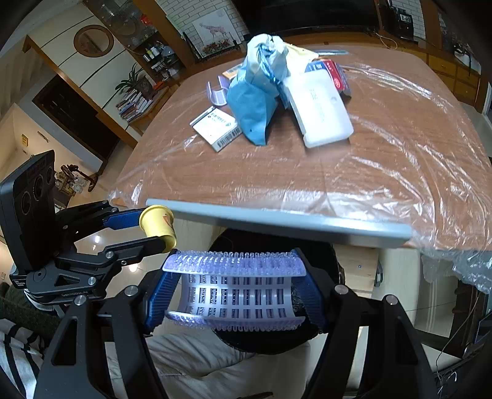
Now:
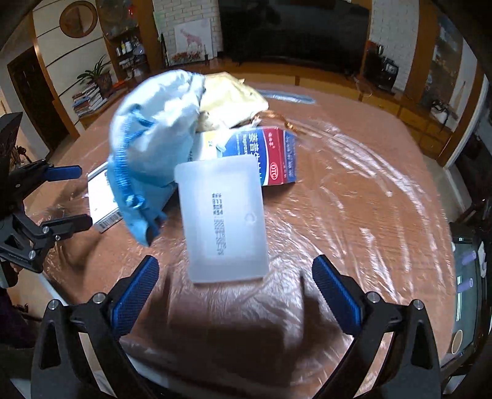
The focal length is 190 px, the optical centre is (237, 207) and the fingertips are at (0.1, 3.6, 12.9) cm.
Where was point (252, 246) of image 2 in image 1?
[339, 115]
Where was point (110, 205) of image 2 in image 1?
[224, 129]
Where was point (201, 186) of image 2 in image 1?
[302, 86]
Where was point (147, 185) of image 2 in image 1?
[266, 95]
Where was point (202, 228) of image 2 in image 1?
[309, 108]
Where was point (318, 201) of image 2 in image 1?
[370, 104]
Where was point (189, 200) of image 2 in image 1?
[297, 94]
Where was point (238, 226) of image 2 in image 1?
[328, 105]
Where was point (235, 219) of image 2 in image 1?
[326, 101]
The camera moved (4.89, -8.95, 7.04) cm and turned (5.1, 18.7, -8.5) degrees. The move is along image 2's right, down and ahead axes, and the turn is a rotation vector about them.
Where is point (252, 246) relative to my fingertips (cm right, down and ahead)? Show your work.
In image 1: (339, 115)
Lens distortion: too large to triangulate
Depth by eye ≈ 11.7 cm
Right of the camera = (x - centre x) × depth / focal length = (252 - 237) × 11.7 / 190 = 0.9 cm
Down from the camera = (y - centre y) × depth / focal length = (246 - 207) × 11.7 / 190 = 2.4 cm
From the fingertips = (right, down, depth) - fingertips = (0.9, 2.4, 11.7) - (0.1, 3.6, 12.9) = (0.8, -1.2, -1.2) cm
If I closed now, would that point be between the fingertips? maybe
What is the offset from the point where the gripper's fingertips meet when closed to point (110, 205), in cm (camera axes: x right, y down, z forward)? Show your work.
In image 1: (224, 129)
Lens distortion: too large to triangulate
Depth by eye ≈ 16.2 cm
Right of the camera ≈ -12.9 cm
Down from the camera ≈ -0.2 cm
From the fingertips = (right, down, depth) - fingertips = (-12.9, -0.2, 16.2) - (0.1, 3.6, 12.9) = (-13.0, -3.8, 3.3) cm
If I closed now, would that point be between the fingertips? no
